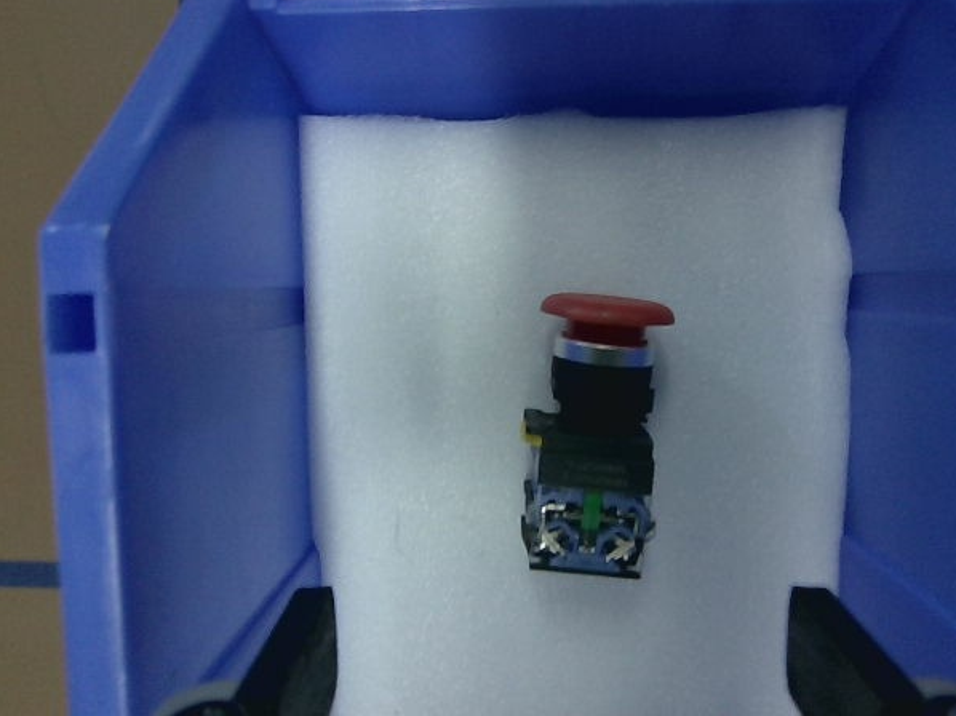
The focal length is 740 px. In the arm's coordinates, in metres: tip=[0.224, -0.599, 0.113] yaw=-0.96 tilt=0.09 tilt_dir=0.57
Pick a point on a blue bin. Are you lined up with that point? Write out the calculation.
Blue bin: at (175, 280)
Where the gripper would land: (555, 533)
Offset right in the image ≈ -0.081 m
Offset up in the image ≈ 0.070 m
Image right, in the arm's axes = (cos(yaw), sin(yaw)) = (cos(-0.96), sin(-0.96)) = (0.574, -0.819)
Image up, in the arm's axes = (-sin(yaw), cos(yaw)) = (0.819, 0.574)
Move = offset right · image right + offset up · image up = -0.081 · (0.574, -0.819) + 0.070 · (0.819, 0.574) = (0.011, 0.107) m
New position = tip + move = (0.224, -0.599) + (0.011, 0.107) = (0.235, -0.492) m
Distance to move = √(0.011² + 0.107²) = 0.108 m
Lined up (within 0.02 m)? 0.108 ≥ 0.02, so no
